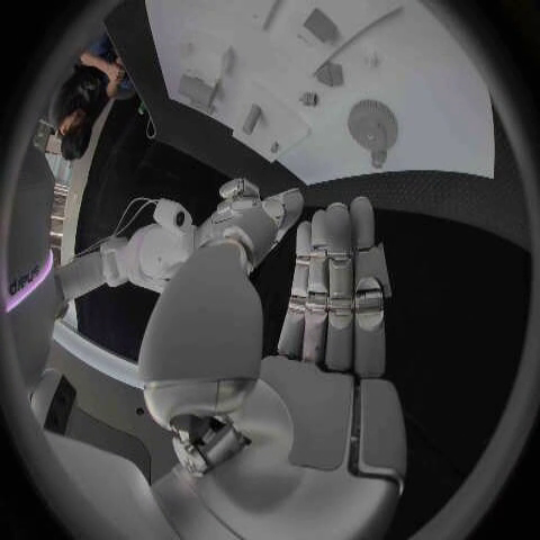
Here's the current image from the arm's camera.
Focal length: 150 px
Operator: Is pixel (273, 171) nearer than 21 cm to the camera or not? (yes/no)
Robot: No.
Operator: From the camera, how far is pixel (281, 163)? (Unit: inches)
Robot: 13.2 in.
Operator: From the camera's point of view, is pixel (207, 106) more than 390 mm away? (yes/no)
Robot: No.
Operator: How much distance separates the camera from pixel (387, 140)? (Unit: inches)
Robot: 4.6 in.
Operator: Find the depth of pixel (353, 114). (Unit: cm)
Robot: 12.0 cm.
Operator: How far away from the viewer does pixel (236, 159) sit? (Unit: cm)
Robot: 41.6 cm.
